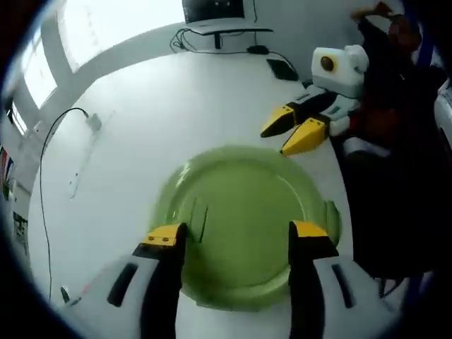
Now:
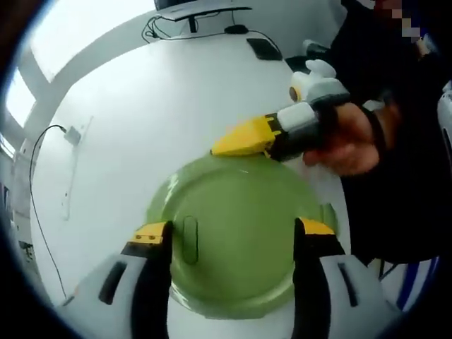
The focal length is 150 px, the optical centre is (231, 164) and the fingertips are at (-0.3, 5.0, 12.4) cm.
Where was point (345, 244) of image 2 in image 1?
[346, 241]
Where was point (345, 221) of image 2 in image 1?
[347, 219]
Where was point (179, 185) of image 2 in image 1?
[190, 171]
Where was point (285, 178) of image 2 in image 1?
[291, 172]
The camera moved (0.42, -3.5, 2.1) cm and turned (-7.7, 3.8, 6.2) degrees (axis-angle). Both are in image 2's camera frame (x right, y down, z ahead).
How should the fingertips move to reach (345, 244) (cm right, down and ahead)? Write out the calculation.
Same point in image 1: (346, 241)
Lens distortion: too large to triangulate
Depth by eye: about 16.2 cm
Right of the camera: about 18.5 cm
Down from the camera: about 13.0 cm
Offset = (right, down, depth) - fingertips = (18.5, 13.0, 16.2) - (-0.3, 5.0, 12.4) = (18.8, 8.0, 3.8) cm
Between the fingers? no
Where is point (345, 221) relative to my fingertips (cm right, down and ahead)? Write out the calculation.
Same point in image 1: (347, 219)
Lens distortion: too large to triangulate
Depth by eye: about 17.7 cm
Right of the camera: about 18.7 cm
Down from the camera: about 9.4 cm
Offset = (right, down, depth) - fingertips = (18.7, 9.4, 17.7) - (-0.3, 5.0, 12.4) = (19.0, 4.4, 5.3) cm
Between the fingers? no
